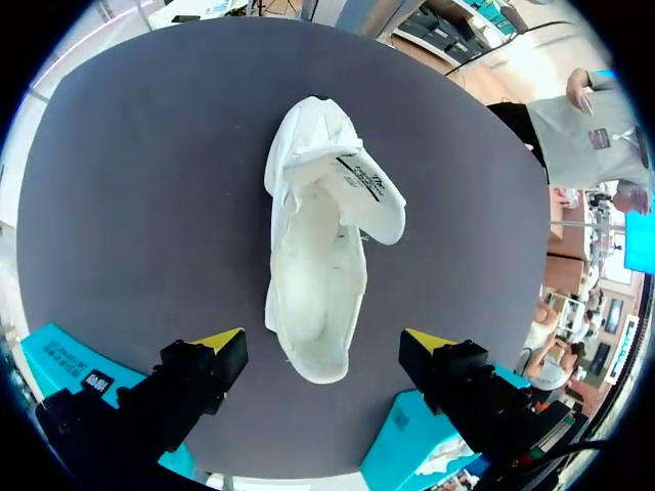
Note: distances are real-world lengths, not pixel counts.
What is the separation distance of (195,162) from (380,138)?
24.7 centimetres

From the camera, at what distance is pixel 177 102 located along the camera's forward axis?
0.196 m

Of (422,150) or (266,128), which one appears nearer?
(266,128)

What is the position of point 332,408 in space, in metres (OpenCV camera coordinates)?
(0.011, 0.263, 0.291)

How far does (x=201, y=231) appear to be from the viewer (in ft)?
0.746

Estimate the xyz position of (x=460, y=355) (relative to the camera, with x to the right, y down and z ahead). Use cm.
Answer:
(5.1, 4.0, 6.3)

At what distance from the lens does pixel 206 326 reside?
0.237 m

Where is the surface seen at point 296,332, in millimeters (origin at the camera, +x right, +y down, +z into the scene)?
(-25, 71, 177)

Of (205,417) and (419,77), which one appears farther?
(419,77)

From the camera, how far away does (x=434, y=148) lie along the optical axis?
0.292 m

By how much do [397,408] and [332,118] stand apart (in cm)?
45.3

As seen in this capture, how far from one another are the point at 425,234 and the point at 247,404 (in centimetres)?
37.8

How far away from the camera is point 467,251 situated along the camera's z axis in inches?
12.74

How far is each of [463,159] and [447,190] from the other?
0.085 metres

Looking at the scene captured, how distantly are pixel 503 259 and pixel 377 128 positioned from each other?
1.258 feet

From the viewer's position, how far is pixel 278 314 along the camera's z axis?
17.0 cm

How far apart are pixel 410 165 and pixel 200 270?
0.320 m

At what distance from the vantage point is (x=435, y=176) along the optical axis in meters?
0.295

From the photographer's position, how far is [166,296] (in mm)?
221

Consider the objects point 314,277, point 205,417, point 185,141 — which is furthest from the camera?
point 205,417

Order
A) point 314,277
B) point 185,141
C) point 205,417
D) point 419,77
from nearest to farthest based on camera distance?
point 314,277 < point 185,141 < point 205,417 < point 419,77

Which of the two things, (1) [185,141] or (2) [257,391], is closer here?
(1) [185,141]

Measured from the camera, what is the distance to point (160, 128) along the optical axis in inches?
7.69
